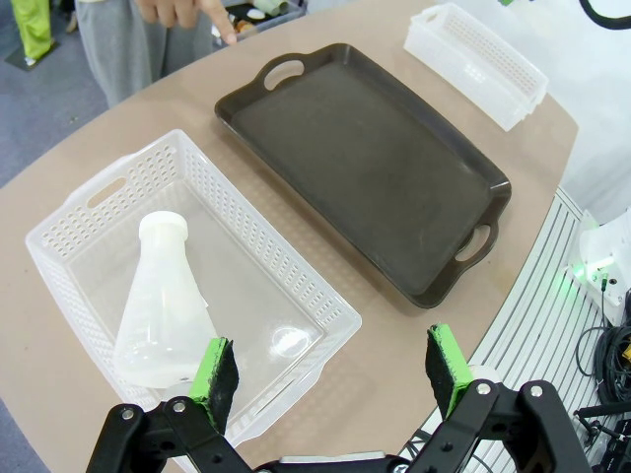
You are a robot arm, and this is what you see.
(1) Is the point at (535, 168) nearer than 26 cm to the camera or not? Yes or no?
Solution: no
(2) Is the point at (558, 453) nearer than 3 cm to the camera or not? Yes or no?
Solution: no
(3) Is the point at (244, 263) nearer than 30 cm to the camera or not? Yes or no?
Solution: no
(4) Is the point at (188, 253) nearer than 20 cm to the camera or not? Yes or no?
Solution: no
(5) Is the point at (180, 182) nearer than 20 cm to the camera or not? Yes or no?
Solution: no
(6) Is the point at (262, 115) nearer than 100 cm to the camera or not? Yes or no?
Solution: yes
